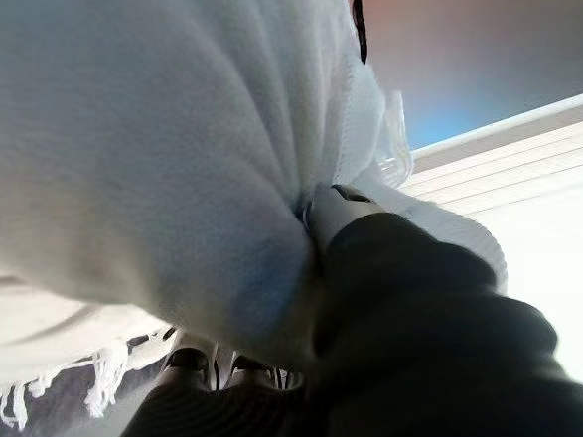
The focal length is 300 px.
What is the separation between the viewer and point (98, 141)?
60 millimetres

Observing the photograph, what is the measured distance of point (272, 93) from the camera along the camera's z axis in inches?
3.28

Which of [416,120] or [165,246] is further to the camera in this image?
[416,120]

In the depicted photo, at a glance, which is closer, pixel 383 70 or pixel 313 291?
pixel 313 291

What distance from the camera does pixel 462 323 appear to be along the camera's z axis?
0.156 ft

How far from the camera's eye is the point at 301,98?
0.09 meters

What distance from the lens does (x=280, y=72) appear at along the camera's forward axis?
8.5 cm

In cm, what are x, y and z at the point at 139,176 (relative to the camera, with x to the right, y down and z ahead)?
(-3.2, -0.9, 6.3)

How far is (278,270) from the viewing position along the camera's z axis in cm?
7.1

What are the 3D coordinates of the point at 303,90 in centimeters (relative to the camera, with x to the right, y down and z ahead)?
(0.3, -3.7, 8.9)

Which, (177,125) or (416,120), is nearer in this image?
(177,125)

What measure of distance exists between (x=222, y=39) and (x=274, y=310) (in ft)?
0.22

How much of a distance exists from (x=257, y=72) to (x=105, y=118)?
3.9cm

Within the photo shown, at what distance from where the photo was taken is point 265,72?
8.1cm

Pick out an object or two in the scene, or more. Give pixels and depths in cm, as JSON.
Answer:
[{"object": "cushion", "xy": [138, 132], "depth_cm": 6.3}]

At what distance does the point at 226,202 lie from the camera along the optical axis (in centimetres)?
7.0

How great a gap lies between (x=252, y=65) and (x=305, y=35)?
0.02 m

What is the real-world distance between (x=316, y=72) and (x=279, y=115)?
1.9cm
